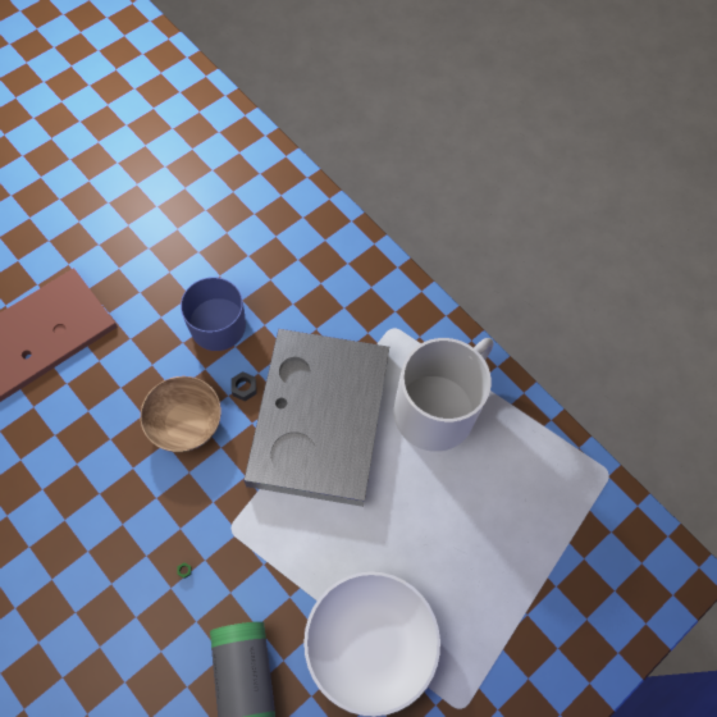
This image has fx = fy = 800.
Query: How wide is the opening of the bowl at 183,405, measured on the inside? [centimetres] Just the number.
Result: 7.9
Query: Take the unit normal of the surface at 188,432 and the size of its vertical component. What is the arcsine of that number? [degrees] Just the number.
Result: 89
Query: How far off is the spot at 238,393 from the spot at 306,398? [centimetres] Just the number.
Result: 7.4
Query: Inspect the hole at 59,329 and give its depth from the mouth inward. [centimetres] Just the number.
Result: 0.3
